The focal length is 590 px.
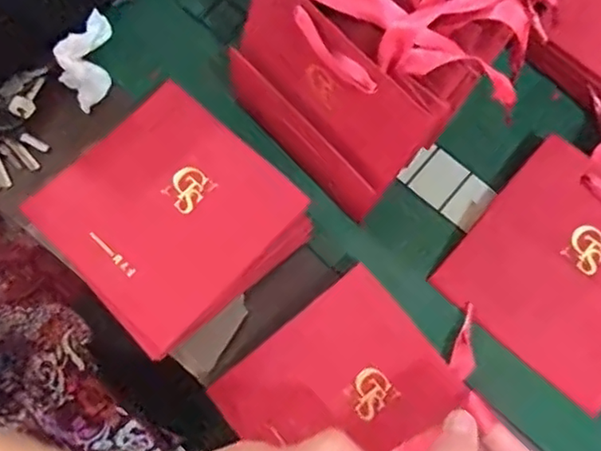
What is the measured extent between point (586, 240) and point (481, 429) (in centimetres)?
16.6

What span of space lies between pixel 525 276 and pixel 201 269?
22.5cm

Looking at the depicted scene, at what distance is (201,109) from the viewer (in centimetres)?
42.0

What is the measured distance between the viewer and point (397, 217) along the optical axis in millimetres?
432

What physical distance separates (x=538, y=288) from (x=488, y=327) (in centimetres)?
4.4

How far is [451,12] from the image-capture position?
12.22 inches

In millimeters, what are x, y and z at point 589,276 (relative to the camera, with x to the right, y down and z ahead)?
(200, 36, 408)

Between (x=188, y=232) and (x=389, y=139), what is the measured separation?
0.146 metres

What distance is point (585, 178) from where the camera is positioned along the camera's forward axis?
0.411 meters

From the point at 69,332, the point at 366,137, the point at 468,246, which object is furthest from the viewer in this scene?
the point at 69,332

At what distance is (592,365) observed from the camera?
1.295ft

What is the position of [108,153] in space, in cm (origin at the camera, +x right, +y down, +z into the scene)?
(-13.4, -5.0, 41.0)

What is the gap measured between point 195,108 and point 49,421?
0.258m

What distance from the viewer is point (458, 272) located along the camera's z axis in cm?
41.8

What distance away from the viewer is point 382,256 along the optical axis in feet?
1.397

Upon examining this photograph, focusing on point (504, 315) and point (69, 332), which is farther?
point (69, 332)

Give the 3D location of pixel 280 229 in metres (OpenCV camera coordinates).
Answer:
(-0.013, 0.003, 0.391)

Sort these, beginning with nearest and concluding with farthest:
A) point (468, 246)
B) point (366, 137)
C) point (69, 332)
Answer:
point (366, 137)
point (468, 246)
point (69, 332)

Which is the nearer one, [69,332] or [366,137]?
[366,137]

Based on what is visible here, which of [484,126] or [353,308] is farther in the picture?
[484,126]

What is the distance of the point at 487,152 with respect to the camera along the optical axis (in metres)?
0.512

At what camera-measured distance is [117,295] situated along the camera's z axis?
0.382 m

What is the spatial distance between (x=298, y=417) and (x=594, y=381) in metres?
0.198
